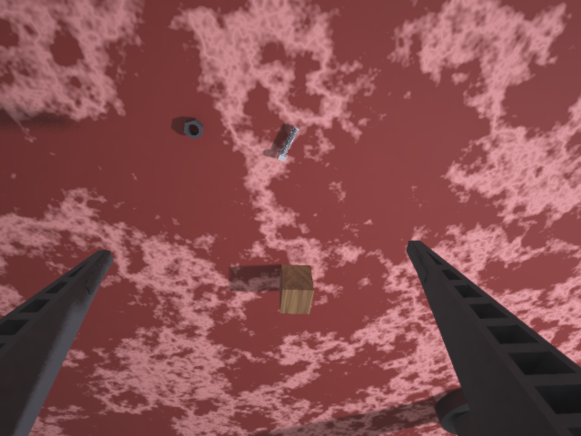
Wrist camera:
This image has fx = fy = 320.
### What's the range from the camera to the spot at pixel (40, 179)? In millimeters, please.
197 millimeters.

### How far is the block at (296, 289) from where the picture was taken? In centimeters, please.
22.7 centimeters.

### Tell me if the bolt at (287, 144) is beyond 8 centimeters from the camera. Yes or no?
Yes.

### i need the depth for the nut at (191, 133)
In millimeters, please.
182 millimeters.

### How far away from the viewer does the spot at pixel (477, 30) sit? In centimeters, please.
16.3 centimeters.

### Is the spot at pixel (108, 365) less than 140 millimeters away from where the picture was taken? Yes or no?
No.

